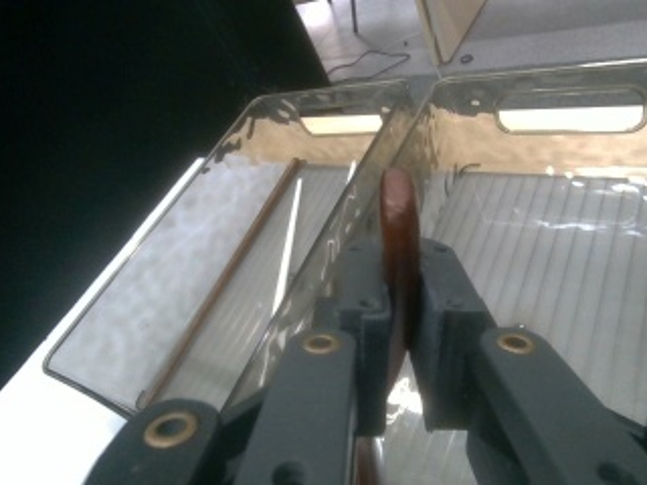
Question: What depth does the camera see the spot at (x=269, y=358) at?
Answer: 20.7 cm

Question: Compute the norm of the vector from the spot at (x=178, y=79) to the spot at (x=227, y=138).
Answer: 102.9 cm

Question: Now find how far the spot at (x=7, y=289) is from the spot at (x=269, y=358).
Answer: 102.8 cm

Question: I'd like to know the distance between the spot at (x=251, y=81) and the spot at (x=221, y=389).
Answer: 131.4 cm

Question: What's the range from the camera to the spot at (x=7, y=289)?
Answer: 99.6 cm

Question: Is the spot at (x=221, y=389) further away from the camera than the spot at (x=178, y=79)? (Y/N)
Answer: N

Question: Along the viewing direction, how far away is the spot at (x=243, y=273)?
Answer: 36.4 cm

